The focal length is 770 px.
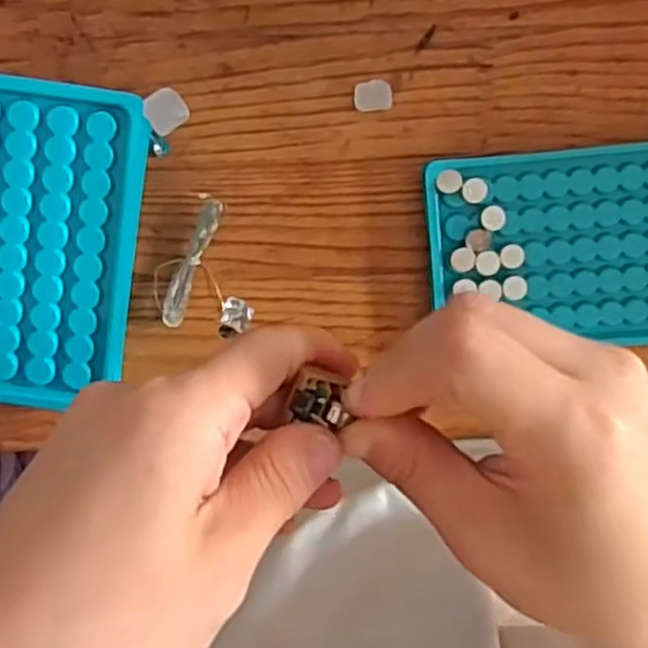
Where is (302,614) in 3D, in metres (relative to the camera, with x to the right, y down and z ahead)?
(-0.009, 0.117, 0.324)

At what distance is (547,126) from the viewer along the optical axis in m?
0.36

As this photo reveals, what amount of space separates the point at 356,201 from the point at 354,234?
0.02 m

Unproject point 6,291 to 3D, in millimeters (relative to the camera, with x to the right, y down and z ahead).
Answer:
(-131, -14, 311)

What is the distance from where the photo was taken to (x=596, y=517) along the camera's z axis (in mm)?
186

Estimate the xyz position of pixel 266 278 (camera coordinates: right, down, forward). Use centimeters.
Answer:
(-2.8, -2.3, 36.9)

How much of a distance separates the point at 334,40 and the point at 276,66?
0.03 metres

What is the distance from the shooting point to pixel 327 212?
364 millimetres

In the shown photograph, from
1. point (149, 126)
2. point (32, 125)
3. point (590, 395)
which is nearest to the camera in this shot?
point (590, 395)

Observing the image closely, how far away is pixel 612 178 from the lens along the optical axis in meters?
0.36

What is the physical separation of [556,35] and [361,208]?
11.9 centimetres

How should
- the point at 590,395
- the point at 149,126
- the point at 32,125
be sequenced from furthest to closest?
the point at 149,126 → the point at 32,125 → the point at 590,395

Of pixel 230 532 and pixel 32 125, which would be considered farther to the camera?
pixel 32 125

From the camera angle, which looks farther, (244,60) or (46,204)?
(244,60)

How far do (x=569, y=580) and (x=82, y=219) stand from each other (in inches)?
8.64

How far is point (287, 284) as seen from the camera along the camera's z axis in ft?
1.21

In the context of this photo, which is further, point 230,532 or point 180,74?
point 180,74

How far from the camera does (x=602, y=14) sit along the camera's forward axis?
349 millimetres

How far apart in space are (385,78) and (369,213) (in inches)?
2.49

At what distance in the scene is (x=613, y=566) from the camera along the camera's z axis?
0.19 meters

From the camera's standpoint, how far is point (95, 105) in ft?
0.98

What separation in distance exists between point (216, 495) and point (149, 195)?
0.659 ft

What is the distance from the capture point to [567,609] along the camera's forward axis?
20.3cm
